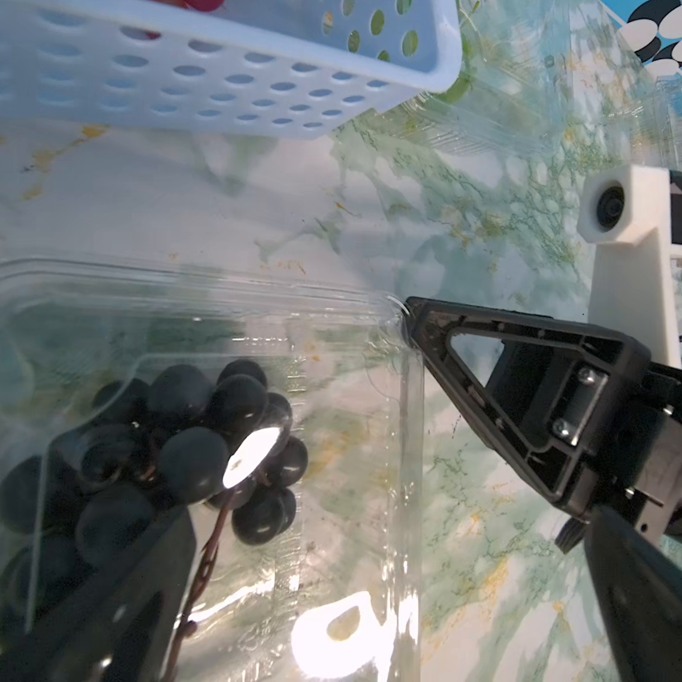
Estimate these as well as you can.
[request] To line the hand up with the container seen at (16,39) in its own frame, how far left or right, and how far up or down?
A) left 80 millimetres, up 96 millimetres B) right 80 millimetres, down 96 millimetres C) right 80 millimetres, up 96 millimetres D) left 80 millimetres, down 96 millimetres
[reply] A) left 80 millimetres, up 96 millimetres
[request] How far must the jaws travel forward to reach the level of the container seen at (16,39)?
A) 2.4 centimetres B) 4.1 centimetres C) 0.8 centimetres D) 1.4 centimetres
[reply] B) 4.1 centimetres
